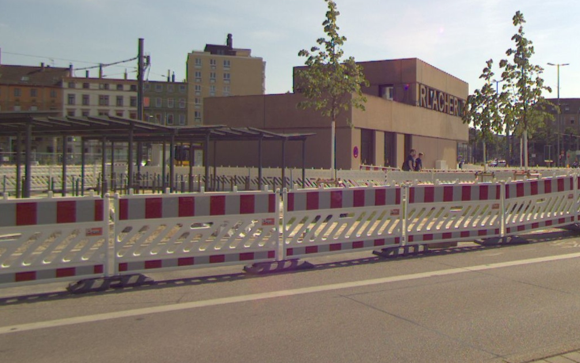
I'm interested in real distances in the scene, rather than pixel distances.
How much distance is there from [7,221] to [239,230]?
184 inches

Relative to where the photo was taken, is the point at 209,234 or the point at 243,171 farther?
the point at 243,171

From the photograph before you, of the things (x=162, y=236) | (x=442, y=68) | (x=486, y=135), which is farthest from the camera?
(x=442, y=68)

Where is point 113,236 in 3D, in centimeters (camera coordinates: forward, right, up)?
(1069, -307, -92)

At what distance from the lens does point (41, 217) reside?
7.01 metres

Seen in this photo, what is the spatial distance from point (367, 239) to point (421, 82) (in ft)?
95.2

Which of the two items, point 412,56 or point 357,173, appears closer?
point 357,173

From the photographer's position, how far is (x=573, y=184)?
35.7 feet

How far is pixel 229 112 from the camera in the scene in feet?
101

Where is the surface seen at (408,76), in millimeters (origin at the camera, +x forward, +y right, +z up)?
(34762, 7422, 6321)

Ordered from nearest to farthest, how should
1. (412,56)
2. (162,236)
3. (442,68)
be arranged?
(162,236) < (412,56) < (442,68)

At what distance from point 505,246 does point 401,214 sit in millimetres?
4701

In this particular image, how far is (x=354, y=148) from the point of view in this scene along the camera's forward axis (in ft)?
90.4

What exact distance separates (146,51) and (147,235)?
19.9 meters

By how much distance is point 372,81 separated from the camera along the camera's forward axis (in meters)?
36.1

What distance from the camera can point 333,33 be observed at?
15.5 meters

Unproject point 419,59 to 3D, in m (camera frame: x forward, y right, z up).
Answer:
(35.45, 8.34, 7.56)

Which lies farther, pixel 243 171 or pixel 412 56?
pixel 412 56

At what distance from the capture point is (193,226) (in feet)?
40.9

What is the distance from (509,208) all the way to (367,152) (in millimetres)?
15361

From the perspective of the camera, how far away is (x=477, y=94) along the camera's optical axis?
75.0 ft

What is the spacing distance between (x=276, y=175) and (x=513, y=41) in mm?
11994

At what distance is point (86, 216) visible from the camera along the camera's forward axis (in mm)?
7309
